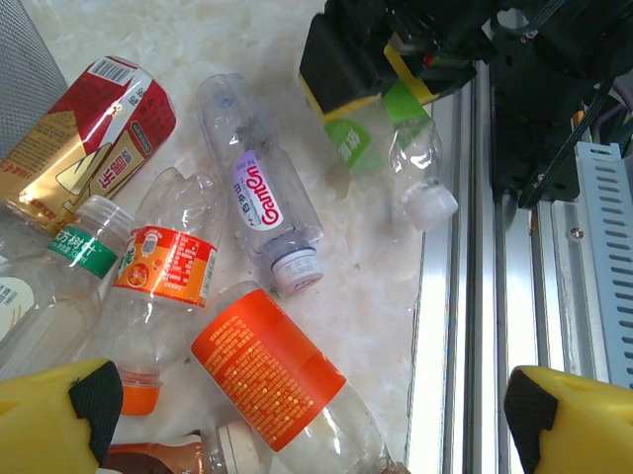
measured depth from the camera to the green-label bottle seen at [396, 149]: 25.0 centimeters.
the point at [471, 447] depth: 24.9 centimeters.
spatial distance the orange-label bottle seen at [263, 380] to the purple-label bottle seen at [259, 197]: 11.6 centimeters.
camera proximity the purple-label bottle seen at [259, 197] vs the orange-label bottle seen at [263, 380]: The orange-label bottle.
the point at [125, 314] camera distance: 23.1 centimeters.
